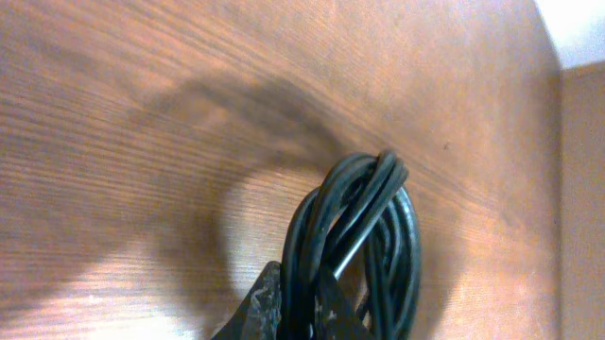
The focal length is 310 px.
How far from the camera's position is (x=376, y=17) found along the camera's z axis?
0.677ft

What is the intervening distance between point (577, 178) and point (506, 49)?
46.0 centimetres

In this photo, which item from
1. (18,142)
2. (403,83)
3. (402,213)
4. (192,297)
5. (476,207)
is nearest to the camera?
(18,142)

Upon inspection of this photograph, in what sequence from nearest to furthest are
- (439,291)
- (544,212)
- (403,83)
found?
(403,83), (439,291), (544,212)

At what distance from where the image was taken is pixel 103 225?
0.097m

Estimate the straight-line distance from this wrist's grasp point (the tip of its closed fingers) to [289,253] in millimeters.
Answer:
8

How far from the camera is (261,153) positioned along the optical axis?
0.456 feet

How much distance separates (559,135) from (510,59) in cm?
38.9

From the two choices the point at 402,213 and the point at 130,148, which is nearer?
the point at 130,148

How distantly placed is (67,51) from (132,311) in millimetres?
85

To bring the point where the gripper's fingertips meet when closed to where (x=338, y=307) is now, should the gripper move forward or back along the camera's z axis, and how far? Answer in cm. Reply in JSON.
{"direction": "back", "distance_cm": 2.9}

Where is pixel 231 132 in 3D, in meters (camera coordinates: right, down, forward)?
(-0.030, -0.016, 0.129)

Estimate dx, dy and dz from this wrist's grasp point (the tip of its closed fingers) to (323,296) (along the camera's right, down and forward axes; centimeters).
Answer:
(0.6, -0.4, -2.3)

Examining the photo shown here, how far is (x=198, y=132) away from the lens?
4.70 inches

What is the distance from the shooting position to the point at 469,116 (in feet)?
1.027

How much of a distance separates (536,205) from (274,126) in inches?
21.31

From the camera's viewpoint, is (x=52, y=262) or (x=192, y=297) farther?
(x=192, y=297)

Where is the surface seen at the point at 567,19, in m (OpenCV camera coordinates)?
(0.519, -0.298, 0.598)

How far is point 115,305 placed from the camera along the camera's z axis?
0.099 m

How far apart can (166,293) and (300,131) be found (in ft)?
0.300

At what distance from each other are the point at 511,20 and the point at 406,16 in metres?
0.325

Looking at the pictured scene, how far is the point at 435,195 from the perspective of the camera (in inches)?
9.97

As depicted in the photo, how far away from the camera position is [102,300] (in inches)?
3.79

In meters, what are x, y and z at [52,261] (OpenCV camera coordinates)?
(-0.073, 0.026, 0.088)

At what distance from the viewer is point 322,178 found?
6.49 inches

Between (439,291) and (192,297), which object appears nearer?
(192,297)

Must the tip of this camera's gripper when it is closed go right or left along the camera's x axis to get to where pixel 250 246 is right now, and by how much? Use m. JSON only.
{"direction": "left", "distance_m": 0.022}
